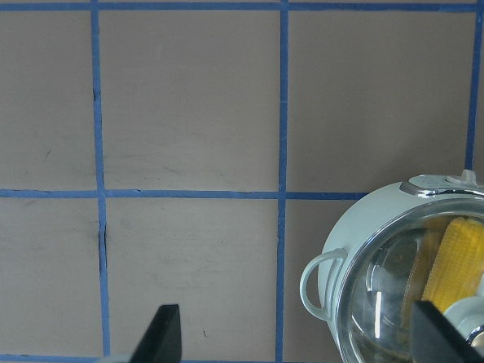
For the fingertips to be even with the lid, the arm must advance 248 millimetres.
The corn at [466, 248] sits 403 millimetres from the camera.
